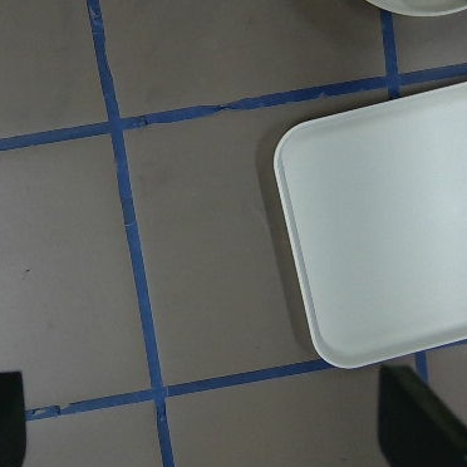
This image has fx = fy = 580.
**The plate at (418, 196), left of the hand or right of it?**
Right.

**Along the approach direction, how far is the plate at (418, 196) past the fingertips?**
34.7 cm.

